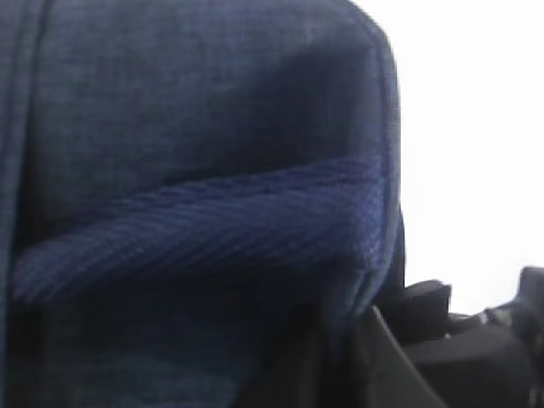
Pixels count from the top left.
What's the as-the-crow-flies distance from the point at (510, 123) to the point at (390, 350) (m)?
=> 0.518 m.
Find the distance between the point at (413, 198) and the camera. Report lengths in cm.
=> 47.6 cm.
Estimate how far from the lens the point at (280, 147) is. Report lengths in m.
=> 0.117 m.
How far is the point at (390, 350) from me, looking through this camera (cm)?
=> 9.7 cm.
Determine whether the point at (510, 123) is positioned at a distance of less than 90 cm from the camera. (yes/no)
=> Yes.
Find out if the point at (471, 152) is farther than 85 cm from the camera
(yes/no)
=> No.
